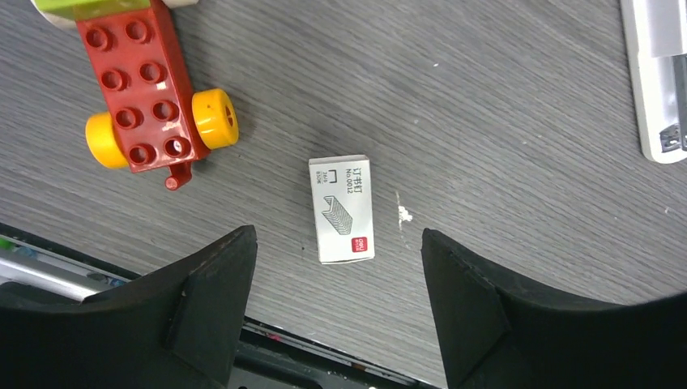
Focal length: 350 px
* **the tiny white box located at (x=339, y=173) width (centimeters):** 3
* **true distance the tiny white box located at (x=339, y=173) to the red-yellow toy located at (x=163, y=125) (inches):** 3
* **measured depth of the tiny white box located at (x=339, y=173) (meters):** 0.18
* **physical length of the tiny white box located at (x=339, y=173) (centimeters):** 6
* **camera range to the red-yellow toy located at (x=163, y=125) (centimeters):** 15
